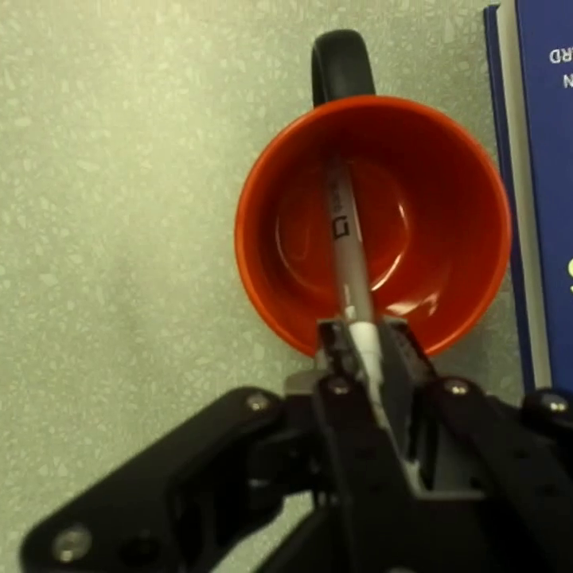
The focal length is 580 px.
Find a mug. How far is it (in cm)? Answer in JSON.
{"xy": [458, 206], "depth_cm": 20.5}
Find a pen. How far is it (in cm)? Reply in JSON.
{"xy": [351, 262], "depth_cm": 18.9}
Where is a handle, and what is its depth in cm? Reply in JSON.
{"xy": [343, 68], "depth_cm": 20.0}
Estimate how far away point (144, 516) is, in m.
0.09
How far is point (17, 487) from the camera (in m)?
0.29
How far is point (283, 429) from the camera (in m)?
0.12
